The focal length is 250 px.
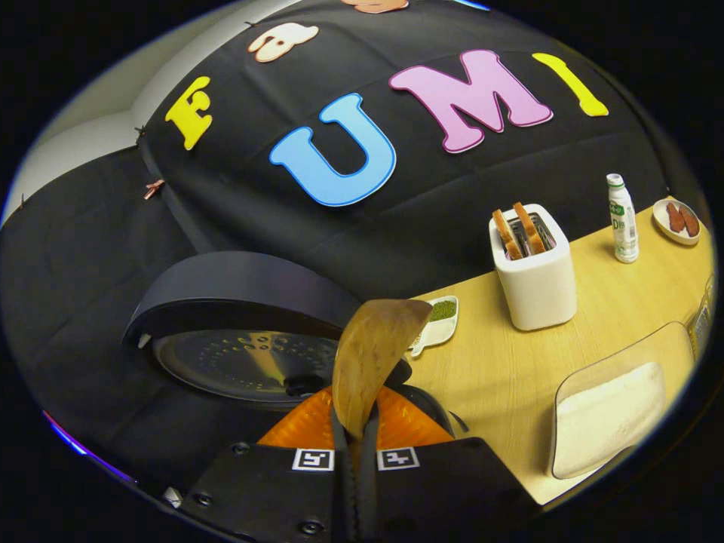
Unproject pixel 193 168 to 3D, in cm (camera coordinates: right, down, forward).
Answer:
(-56.0, -40.0, 59.2)

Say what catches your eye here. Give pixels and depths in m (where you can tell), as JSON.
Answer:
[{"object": "white toaster", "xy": [534, 274], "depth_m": 0.280}, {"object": "wooden spoon", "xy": [369, 358], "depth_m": 0.092}, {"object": "bottle", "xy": [621, 219]}]

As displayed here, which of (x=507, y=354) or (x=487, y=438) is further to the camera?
(x=507, y=354)

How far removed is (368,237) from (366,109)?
0.409m

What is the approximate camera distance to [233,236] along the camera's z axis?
2.293 feet

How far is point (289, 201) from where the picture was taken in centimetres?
66.0

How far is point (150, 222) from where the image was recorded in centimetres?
63.5

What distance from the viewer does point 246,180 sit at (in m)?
0.630

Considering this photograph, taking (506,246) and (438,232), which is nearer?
(506,246)

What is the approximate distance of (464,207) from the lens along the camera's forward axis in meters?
0.567

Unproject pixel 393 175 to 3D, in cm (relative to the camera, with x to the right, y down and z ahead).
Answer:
(8.1, -27.8, 56.9)

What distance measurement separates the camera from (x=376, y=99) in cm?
46.0

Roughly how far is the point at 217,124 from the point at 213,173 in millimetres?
198

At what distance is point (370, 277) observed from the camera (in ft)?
2.413

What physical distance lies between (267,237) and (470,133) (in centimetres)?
66.7

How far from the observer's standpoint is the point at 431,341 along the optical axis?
462mm

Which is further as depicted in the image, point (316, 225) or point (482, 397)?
point (316, 225)

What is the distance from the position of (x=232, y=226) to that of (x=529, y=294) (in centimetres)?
79.5
